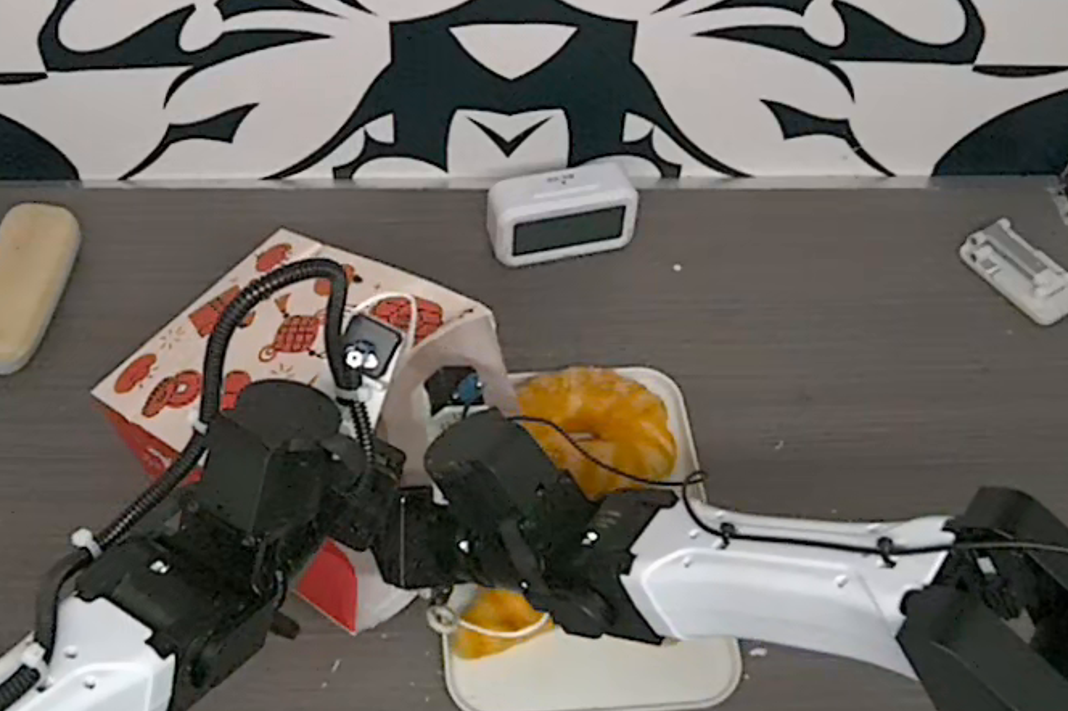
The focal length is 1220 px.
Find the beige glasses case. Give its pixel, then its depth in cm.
(20, 282), 110.8 cm
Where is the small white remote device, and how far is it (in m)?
(1035, 282), 1.135 m
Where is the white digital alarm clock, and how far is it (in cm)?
(592, 213), 112.1 cm
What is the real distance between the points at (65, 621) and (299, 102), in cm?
71.6
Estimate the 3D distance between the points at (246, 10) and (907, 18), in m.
0.61
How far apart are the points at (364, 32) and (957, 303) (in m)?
0.62
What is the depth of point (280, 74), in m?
1.17
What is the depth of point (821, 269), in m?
1.17
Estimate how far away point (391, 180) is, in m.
1.27
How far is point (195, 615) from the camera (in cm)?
59.1
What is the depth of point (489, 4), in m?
1.11
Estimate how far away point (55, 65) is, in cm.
116.9
